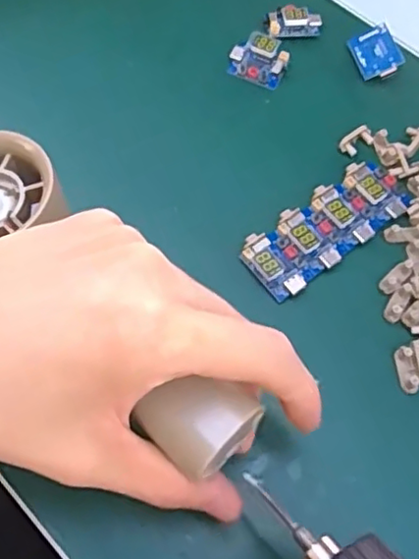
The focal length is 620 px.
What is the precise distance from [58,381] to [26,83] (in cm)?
22.3

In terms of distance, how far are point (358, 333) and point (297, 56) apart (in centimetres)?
16.0

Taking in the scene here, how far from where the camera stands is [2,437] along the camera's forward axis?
0.625ft

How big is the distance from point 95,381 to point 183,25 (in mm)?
241

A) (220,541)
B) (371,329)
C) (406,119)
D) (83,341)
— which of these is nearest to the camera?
(83,341)

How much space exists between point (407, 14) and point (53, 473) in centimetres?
31.6

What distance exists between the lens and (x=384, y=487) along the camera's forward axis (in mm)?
264

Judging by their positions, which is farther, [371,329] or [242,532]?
[371,329]

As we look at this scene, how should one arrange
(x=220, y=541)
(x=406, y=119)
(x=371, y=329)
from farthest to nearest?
(x=406, y=119), (x=371, y=329), (x=220, y=541)

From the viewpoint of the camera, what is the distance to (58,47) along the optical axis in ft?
1.139

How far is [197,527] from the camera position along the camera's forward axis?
0.252 metres

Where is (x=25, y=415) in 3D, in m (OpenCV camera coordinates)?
(-0.055, 0.040, 0.187)

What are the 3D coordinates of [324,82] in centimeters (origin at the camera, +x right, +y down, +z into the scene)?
(6.2, -10.8, 33.7)

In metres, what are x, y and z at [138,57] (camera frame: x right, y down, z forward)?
(-0.040, -0.124, 0.340)

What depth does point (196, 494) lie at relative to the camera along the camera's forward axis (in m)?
0.213

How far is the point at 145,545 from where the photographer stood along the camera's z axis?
0.250 m

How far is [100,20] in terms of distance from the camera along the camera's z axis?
35.0 centimetres

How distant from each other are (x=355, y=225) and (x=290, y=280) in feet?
0.146

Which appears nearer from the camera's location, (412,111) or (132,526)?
(132,526)

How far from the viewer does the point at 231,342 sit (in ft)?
0.619

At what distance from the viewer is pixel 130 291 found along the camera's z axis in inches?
7.26

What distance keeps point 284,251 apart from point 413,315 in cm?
6.4

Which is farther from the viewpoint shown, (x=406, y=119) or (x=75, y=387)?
(x=406, y=119)
